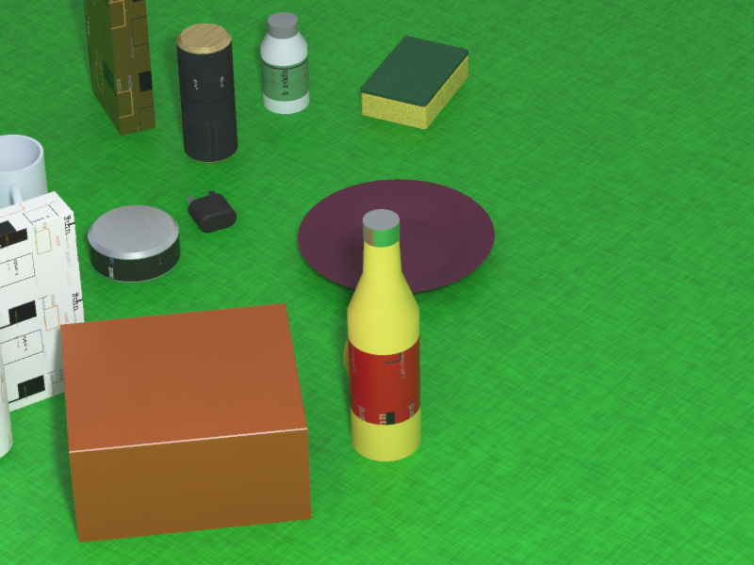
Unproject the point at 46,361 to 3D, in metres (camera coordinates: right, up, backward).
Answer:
(-0.288, -0.069, -2.452)

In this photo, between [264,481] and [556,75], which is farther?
[556,75]

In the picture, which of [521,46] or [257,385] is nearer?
[257,385]

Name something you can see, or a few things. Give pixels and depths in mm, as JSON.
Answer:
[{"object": "sponge", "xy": [415, 82], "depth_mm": 2818}, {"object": "plate", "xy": [428, 232], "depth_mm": 2660}]

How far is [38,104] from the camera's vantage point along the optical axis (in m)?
2.86

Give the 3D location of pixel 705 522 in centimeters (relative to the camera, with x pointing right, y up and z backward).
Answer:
(27.2, -19.8, -232.6)

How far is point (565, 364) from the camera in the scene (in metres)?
2.50

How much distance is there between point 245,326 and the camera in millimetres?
2392

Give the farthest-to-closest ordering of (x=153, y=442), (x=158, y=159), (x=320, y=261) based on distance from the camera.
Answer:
(x=158, y=159) > (x=320, y=261) > (x=153, y=442)

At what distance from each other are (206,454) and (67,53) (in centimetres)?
78.2

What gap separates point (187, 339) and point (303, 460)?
161 mm

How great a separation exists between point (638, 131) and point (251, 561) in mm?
726

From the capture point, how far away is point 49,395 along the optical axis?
2474mm

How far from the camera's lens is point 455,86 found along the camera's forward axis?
2.86m

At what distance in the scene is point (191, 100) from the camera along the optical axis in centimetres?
272.4

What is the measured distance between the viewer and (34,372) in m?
2.45

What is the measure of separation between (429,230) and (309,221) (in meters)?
0.11

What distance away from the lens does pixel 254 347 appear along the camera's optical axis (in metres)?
2.37
